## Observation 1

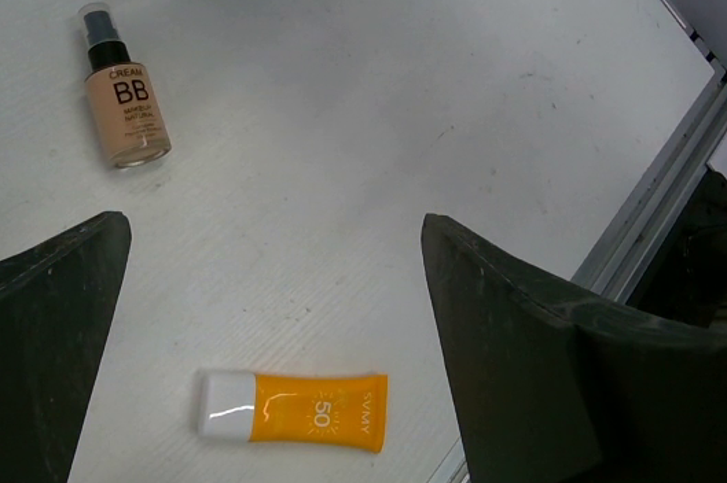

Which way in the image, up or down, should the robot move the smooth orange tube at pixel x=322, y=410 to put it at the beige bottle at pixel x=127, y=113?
up
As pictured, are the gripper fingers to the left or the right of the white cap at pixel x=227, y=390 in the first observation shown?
right
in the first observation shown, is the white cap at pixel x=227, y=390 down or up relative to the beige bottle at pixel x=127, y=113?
down
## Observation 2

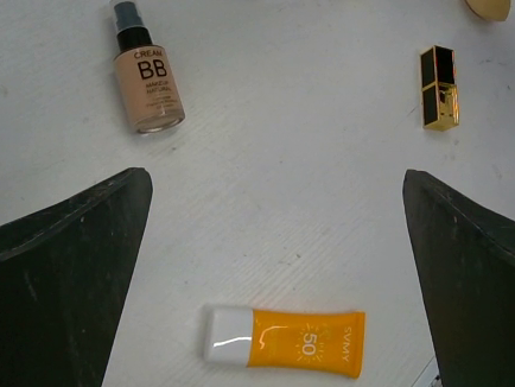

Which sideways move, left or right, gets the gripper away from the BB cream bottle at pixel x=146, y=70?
right
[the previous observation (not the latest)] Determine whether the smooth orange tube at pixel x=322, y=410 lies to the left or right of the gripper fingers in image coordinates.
right
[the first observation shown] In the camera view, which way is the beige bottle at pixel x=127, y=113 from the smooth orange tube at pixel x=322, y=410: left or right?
left
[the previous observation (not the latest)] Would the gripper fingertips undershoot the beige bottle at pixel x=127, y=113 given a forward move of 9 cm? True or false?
true
